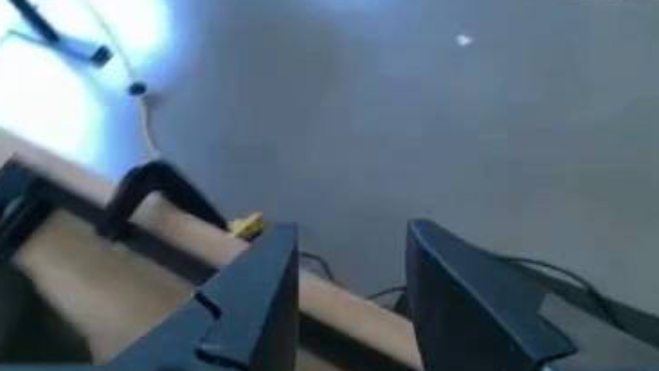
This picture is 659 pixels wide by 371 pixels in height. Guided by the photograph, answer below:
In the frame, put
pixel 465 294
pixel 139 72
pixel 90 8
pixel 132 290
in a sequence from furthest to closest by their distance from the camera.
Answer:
pixel 90 8
pixel 139 72
pixel 132 290
pixel 465 294

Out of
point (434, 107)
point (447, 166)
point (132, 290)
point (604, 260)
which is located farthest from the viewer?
point (434, 107)

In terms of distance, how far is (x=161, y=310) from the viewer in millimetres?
435

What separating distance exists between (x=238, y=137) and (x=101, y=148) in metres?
0.48

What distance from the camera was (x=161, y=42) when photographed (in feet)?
6.97

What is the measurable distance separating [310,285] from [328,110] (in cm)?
127.9

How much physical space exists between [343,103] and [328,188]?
0.28m

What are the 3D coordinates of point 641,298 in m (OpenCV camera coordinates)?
(0.577, 0.206, 1.120)

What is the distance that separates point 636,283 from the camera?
1.14m

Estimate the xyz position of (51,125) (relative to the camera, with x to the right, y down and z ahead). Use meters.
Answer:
(-0.968, -0.209, 1.967)

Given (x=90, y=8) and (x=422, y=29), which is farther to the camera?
(x=90, y=8)

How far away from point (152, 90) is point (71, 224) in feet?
5.09

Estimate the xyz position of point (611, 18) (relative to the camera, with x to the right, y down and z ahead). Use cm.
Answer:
(71.8, -42.7, 149.2)

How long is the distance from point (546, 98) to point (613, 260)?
1.432ft

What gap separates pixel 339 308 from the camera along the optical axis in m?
0.37

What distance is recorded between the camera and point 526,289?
0.08 m

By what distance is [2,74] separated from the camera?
2240 millimetres

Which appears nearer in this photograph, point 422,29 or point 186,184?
point 186,184

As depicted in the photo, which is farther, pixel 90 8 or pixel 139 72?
pixel 90 8

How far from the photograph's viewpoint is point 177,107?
6.172ft

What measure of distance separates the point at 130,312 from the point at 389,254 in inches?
36.94

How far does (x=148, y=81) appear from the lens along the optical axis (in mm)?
2012

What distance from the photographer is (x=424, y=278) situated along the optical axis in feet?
0.31
